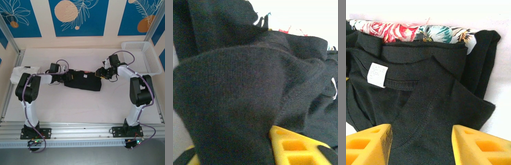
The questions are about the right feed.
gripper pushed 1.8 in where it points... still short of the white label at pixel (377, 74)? Yes.
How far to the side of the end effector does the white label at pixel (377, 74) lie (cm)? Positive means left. 5.8
